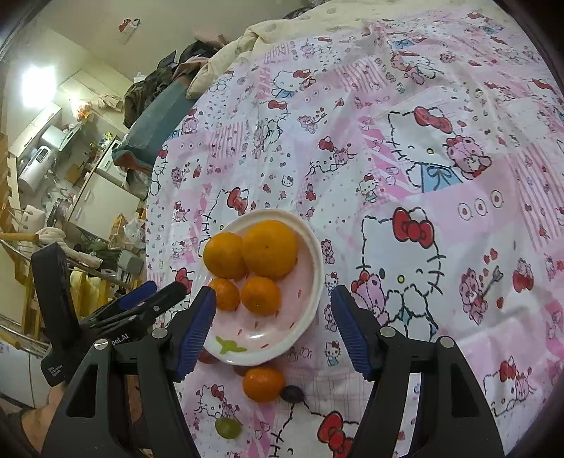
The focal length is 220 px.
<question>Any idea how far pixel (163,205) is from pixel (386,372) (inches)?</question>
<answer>Approximately 19.9 inches.</answer>
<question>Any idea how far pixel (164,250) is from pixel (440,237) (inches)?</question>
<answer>Approximately 19.1 inches.</answer>
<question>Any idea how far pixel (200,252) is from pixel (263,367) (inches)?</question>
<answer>Approximately 8.4 inches.</answer>
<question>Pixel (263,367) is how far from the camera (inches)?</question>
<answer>Approximately 7.6 inches.</answer>
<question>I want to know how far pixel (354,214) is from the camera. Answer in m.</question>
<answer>Approximately 0.220 meters.</answer>
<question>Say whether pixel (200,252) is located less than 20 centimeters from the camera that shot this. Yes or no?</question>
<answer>No.</answer>
